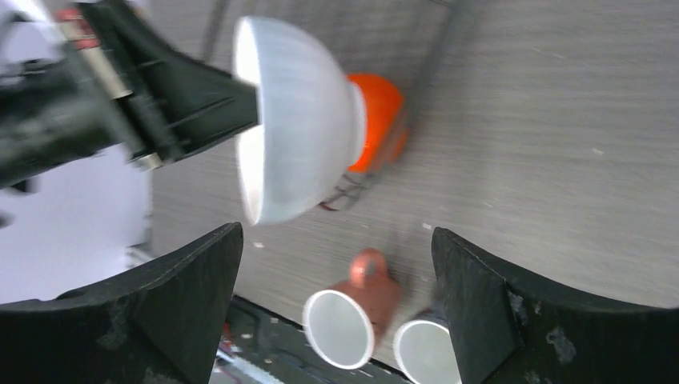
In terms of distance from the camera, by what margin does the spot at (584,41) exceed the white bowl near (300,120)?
approx. 0.125 metres

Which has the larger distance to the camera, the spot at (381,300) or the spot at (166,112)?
the spot at (381,300)

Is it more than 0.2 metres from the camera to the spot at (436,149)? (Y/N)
Y

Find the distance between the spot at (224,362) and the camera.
approx. 0.624 metres

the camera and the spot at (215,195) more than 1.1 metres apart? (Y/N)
N

